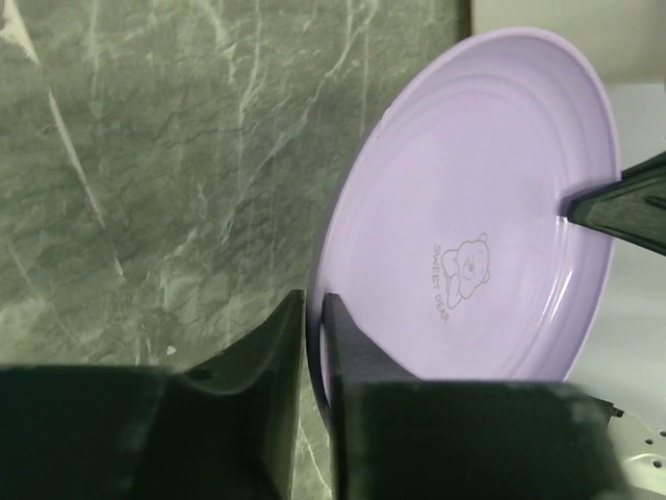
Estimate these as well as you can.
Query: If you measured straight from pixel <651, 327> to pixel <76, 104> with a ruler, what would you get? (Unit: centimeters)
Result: Best guess: 81.8 centimeters.
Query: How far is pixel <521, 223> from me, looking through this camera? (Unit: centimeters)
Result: Depth: 21.1 centimeters.
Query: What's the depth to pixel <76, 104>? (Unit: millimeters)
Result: Maybe 177 millimeters.
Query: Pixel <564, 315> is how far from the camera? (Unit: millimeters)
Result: About 237 millimeters.
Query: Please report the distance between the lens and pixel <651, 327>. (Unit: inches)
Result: Roughly 25.9 inches.
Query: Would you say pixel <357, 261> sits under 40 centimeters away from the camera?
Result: Yes
